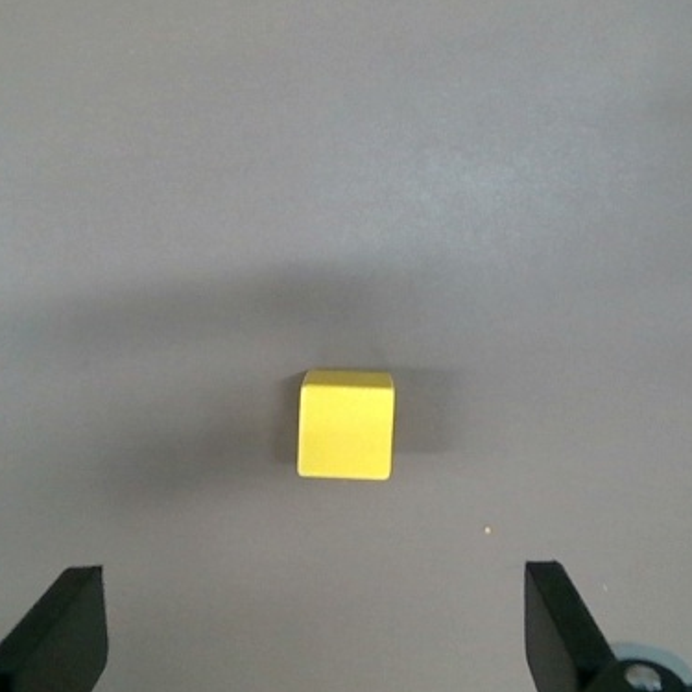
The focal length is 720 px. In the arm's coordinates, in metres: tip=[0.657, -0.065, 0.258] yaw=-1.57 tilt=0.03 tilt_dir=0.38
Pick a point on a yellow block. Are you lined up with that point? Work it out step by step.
Yellow block: pixel (347, 406)
Where the gripper would land: (342, 395)
Offset right in the picture ≈ 0.002 m
Offset up in the picture ≈ -0.006 m
Picture right, in the arm's axes = (cos(yaw), sin(yaw)) = (cos(-1.57), sin(-1.57)) = (0.001, -1.000)
Picture up, in the arm's axes = (-sin(yaw), cos(yaw)) = (1.000, 0.001)
Move = offset right × picture right + offset up × picture up = 0.002 × (0.001, -1.000) + (-0.006) × (1.000, 0.001) = (-0.006, -0.002) m
New position = tip + move = (0.657, -0.065) + (-0.006, -0.002) = (0.651, -0.067) m
Distance to move = √((-0.006)² + (-0.002)²) = 0.006 m
Lined up (within 0.02 m)? 0.006 < 0.02, so yes
